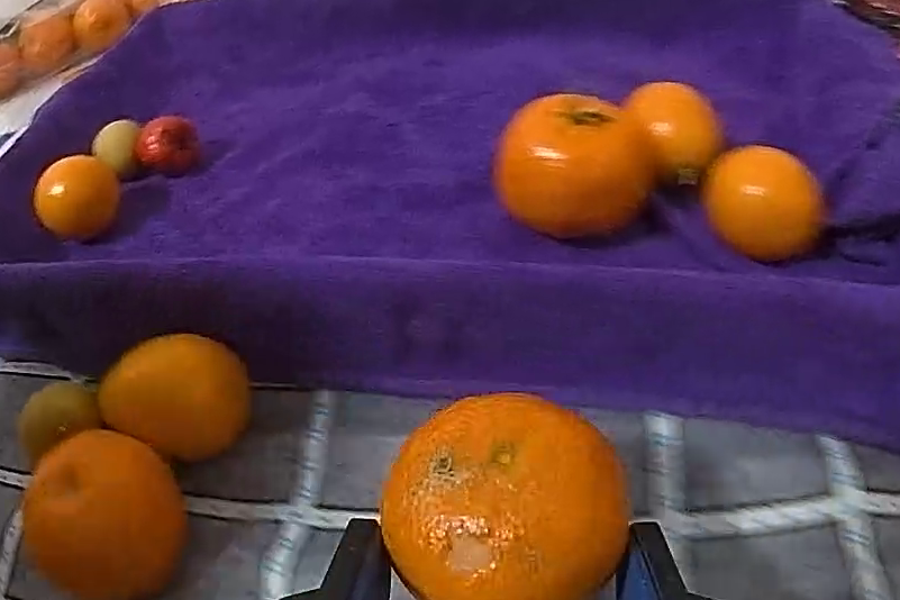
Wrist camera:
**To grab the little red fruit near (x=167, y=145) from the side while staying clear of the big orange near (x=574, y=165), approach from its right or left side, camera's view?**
left

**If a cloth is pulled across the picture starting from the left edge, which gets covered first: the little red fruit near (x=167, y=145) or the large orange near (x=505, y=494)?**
the little red fruit

